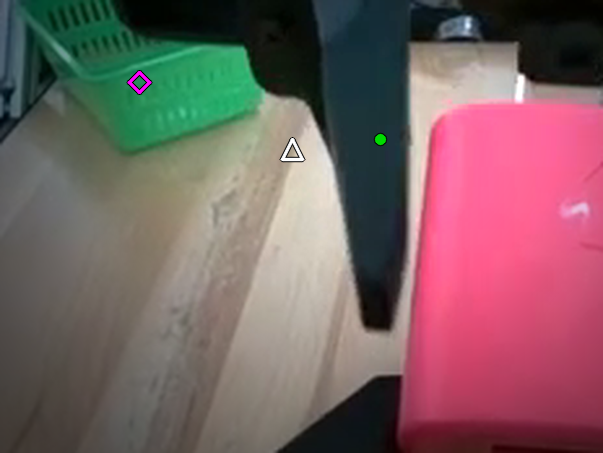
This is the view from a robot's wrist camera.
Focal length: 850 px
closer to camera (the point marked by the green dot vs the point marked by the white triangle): The point marked by the green dot.
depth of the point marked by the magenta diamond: 19.7 inches.
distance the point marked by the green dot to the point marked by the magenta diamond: 16.4 inches.
